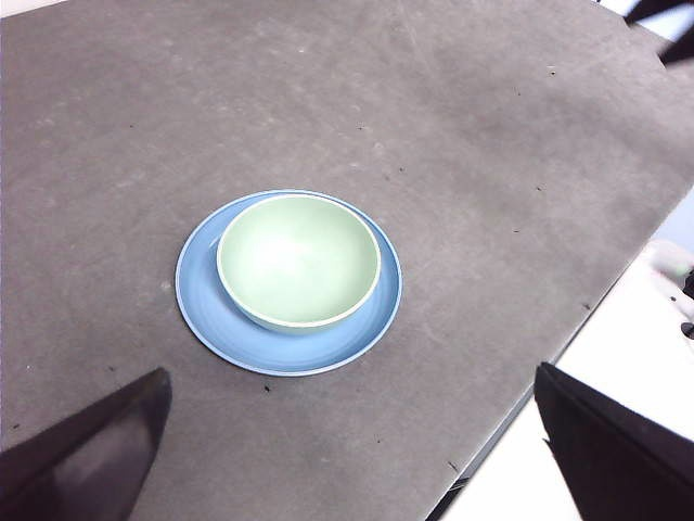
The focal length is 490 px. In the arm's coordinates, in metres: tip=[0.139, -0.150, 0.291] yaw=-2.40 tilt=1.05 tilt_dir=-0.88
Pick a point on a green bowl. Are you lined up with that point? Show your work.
Green bowl: pixel (297, 255)
Spot straight below the gripper: below the picture
Offset right in the picture ~ -0.035 m
Offset up in the picture ~ 0.255 m
Picture right, in the arm's axes = (cos(yaw), sin(yaw)) = (cos(-2.40), sin(-2.40)) = (-0.737, -0.675)
Picture up, in the arm's axes = (-sin(yaw), cos(yaw)) = (0.675, -0.737)
Move = offset right * picture right + offset up * picture up = -0.035 * (-0.737, -0.675) + 0.255 * (0.675, -0.737) = (0.198, -0.164) m
Goal = tip + move = (0.139, -0.150) + (0.198, -0.164) = (0.337, -0.314) m
Distance to move = sqrt(0.198**2 + (-0.164)**2) = 0.257 m
Lined up (within 0.02 m)? 0.257 >= 0.02, so no
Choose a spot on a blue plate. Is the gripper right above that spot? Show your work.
Blue plate: pixel (222, 328)
Spot straight below the gripper: below the picture
Offset right in the picture ~ -0.092 m
Offset up in the picture ~ 0.169 m
Picture right, in the arm's axes = (cos(yaw), sin(yaw)) = (cos(-2.40), sin(-2.40)) = (-0.737, -0.675)
Picture up, in the arm's axes = (-sin(yaw), cos(yaw)) = (0.675, -0.737)
Move = offset right * picture right + offset up * picture up = -0.092 * (-0.737, -0.675) + 0.169 * (0.675, -0.737) = (0.182, -0.062) m
Goal = tip + move = (0.139, -0.150) + (0.182, -0.062) = (0.321, -0.212) m
Distance to move = sqrt(0.182**2 + (-0.062)**2) = 0.192 m
Lined up (within 0.02 m)? 0.192 >= 0.02, so no
